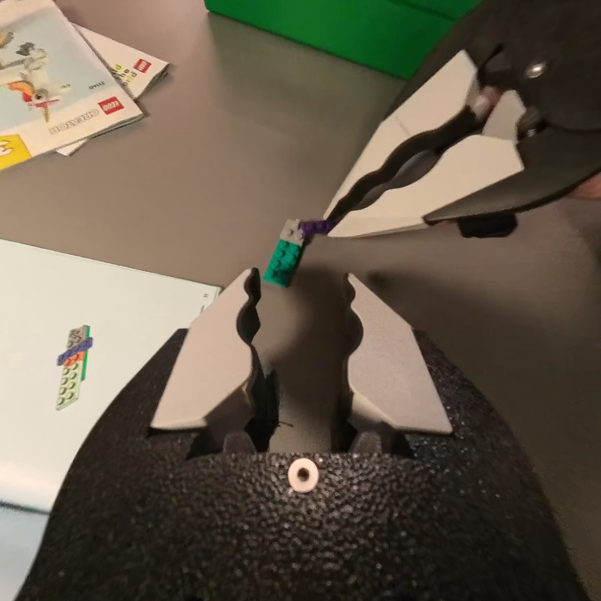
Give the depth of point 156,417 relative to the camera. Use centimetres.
About 6.4 cm from the camera.
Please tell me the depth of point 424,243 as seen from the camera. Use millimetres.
189 mm.
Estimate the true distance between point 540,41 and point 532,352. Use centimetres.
About 16.2 cm apart.
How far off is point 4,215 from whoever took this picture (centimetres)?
Roughly 16.9 cm.
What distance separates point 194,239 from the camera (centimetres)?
That's 17.5 cm.
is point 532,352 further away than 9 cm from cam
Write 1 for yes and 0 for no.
1
